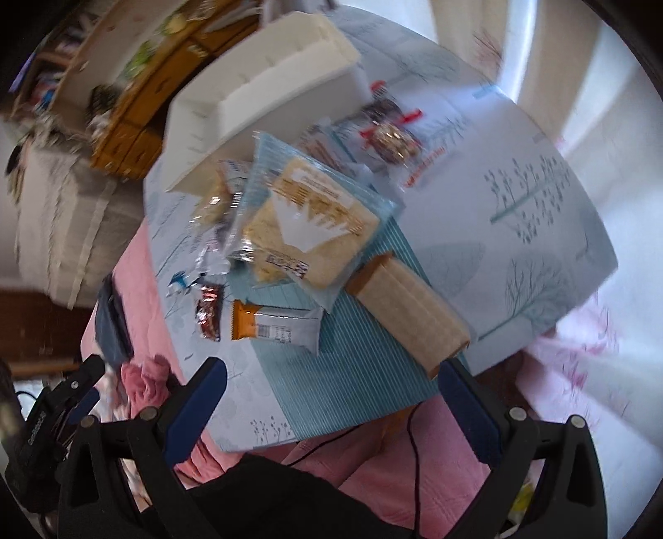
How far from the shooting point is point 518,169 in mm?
195

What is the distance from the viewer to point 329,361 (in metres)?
0.271

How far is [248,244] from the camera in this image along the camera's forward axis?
226 millimetres

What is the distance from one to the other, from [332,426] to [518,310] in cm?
24.1

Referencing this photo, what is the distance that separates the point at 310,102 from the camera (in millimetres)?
221

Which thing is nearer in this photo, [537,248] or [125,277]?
[537,248]

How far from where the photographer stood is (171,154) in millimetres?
303

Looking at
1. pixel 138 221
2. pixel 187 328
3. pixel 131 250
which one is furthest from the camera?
pixel 138 221

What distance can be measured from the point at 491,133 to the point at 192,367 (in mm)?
539

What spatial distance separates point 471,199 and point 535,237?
0.079 meters

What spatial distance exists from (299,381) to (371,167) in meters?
0.260

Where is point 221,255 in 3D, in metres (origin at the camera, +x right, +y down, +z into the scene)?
(-0.118, -0.032, 0.249)

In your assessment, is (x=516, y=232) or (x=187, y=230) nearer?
(x=516, y=232)

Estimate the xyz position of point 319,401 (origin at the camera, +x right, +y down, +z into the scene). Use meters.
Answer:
(-0.016, 0.135, 0.274)

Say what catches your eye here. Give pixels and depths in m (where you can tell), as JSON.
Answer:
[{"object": "tan wafer pack", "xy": [411, 311], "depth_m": 0.228}, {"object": "large clear cracker bag", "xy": [315, 219]}]

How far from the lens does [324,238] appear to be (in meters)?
0.224

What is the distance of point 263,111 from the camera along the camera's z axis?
8.38 inches

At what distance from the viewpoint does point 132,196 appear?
1.059m
